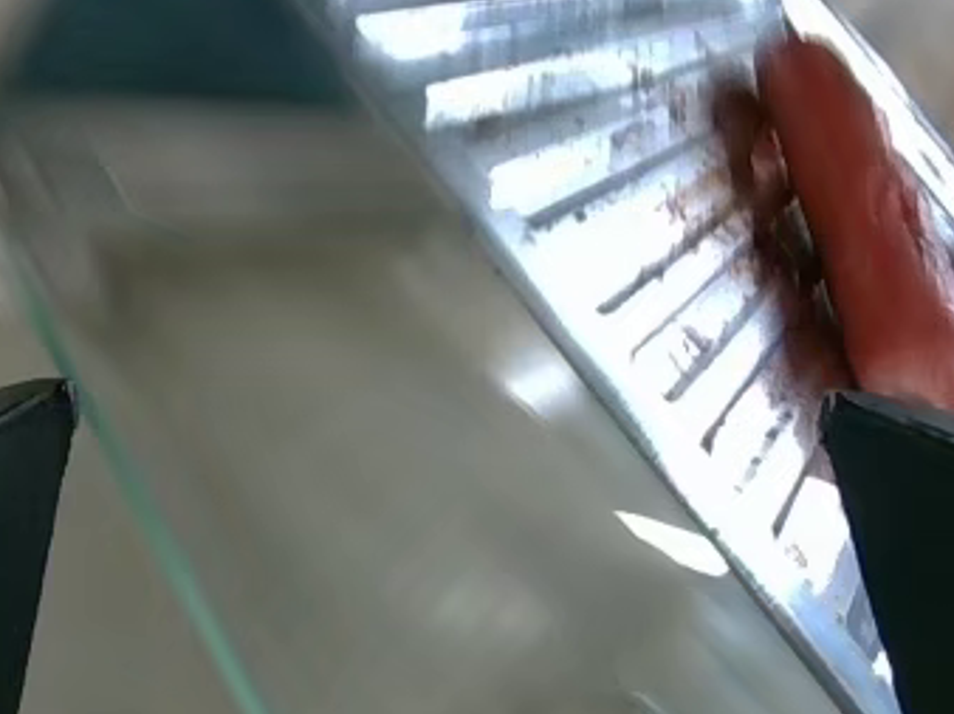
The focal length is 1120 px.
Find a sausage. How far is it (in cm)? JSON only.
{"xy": [893, 289], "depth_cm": 20.7}
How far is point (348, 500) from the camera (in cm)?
23.1
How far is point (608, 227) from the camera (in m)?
0.17
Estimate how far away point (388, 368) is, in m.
0.26
